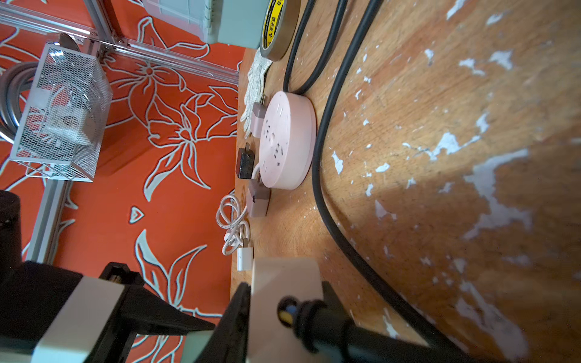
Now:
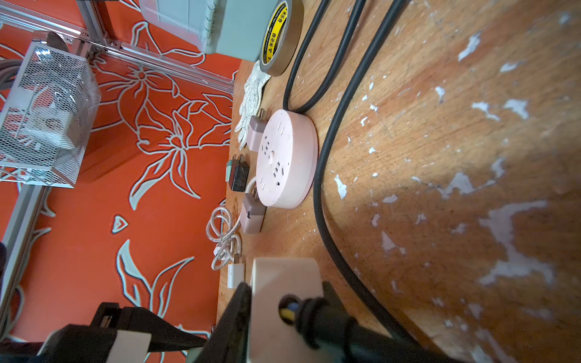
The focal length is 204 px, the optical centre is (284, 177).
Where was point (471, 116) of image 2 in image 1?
[458, 74]
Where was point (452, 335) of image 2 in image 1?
[438, 290]
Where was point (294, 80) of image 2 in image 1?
[294, 62]
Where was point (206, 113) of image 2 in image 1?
[212, 106]
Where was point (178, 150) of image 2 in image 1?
[187, 142]
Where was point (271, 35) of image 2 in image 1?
[271, 19]
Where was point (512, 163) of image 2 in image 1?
[495, 117]
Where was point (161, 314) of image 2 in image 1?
[178, 299]
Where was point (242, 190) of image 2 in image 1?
[249, 177]
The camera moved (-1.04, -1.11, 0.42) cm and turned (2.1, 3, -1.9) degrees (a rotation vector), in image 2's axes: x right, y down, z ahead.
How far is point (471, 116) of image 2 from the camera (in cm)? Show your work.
Match in image 1: (458, 74)
Lens distortion: small, but non-square pixels can throw off triangulation
Depth ≈ 9.1 cm
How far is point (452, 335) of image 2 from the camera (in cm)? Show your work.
Match in image 1: (438, 290)
Lens distortion: small, but non-square pixels can throw off triangulation
Depth ≈ 8.8 cm
